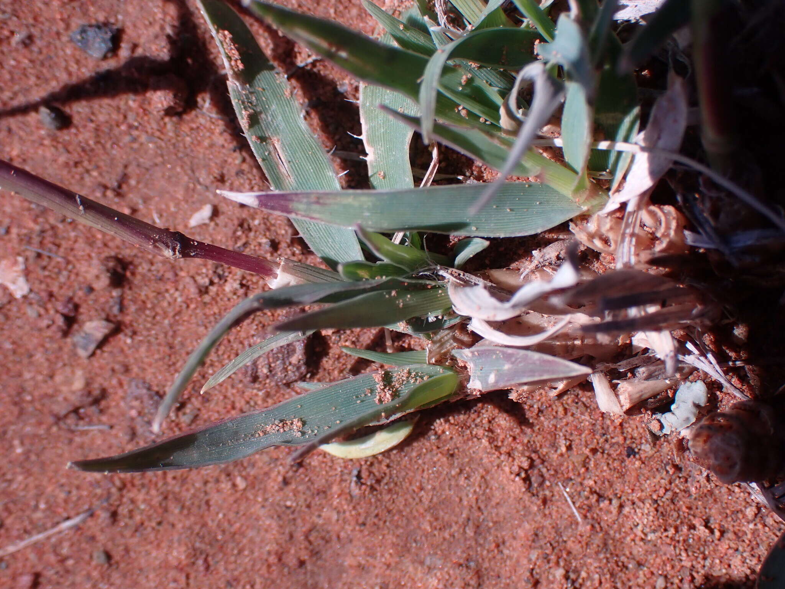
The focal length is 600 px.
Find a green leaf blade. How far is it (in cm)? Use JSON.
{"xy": [280, 425], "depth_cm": 6.1}
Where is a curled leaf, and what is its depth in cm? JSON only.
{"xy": [513, 367], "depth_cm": 5.5}
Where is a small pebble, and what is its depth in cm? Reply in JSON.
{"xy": [96, 39], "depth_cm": 7.6}
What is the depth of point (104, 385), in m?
0.083
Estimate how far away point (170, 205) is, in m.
0.078
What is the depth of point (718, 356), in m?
0.061
